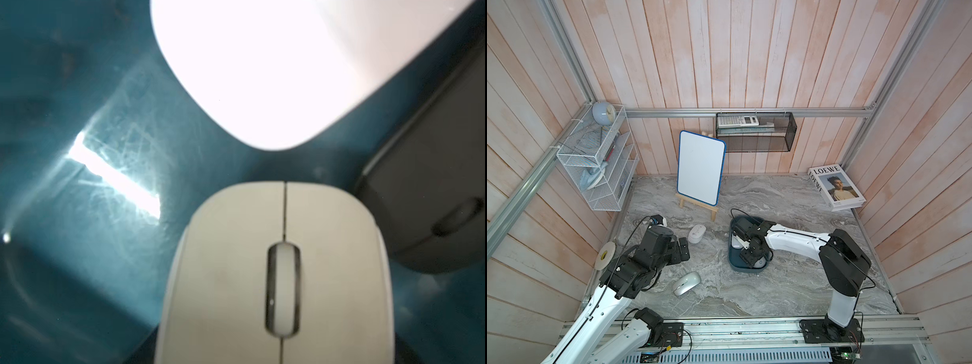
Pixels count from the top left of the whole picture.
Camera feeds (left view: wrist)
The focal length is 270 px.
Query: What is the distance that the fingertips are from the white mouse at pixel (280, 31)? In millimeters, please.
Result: 88 mm
